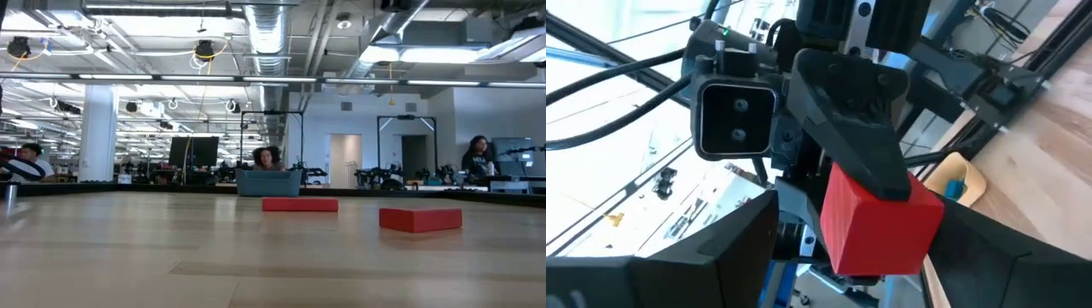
Question: I'd like the distance from the camera to the cube @ column 878, row 226.
[A] 3.7 centimeters [B] 8.3 centimeters [C] 5.6 centimeters
Answer: B

Question: How far left or right of the fingertips is the cube @ column 878, row 226? I need it in centimetres.
Answer: Right 0.7 centimeters.

